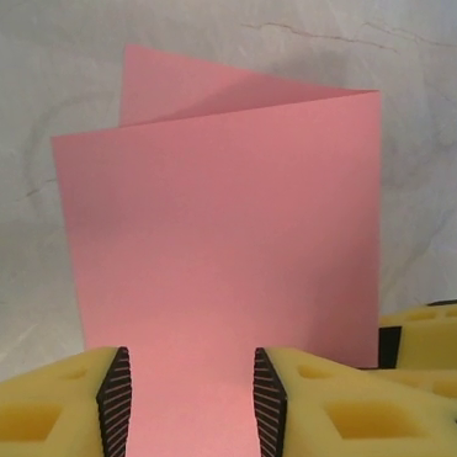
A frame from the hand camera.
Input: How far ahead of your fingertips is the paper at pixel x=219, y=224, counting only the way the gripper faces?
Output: 4.7 centimeters
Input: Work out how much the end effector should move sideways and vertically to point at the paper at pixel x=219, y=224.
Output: 0.8 centimeters right / 0.5 centimeters up
